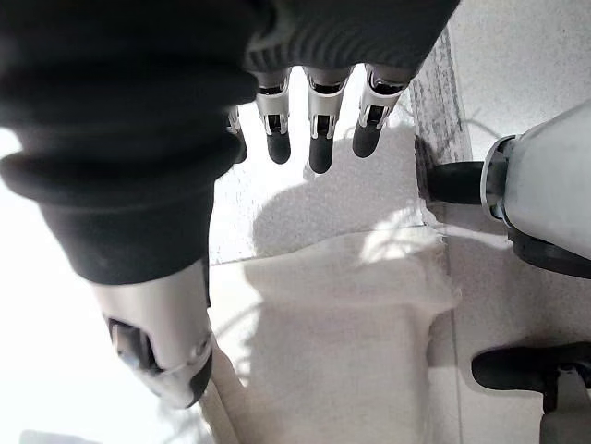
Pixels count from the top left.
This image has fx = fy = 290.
Operator: For this image, determine the depth of the point at (574, 179). (Unit: cm) Reply in plain English.
Robot: Maybe 15.5 centimeters.
Operator: Is the distance from the camera to the point at (178, 319) greater than the distance to the point at (291, 338)?
Robot: no
Operator: Depth of the point at (110, 259) from the viewer (cm)? Reply in plain English.
Robot: Close to 10.2 centimeters.
Operator: please estimate depth for the point at (147, 129)
(Unit: cm) Reply in plain English.
Robot: 6.3 centimeters or so.
Operator: How far does the point at (314, 44) lie from the point of view of this shot (cm)? Reply in plain English.
Robot: The point at (314, 44) sits about 8.7 centimeters away.
Operator: what is distance of the point at (283, 323) to the camera
(Unit: cm) Reply in plain English.
Robot: About 36.9 centimeters from the camera.
Operator: In the actual world, the point at (314, 44) is how far from the point at (178, 319) (cm)? Reply in plain English.
Robot: About 11.4 centimeters.
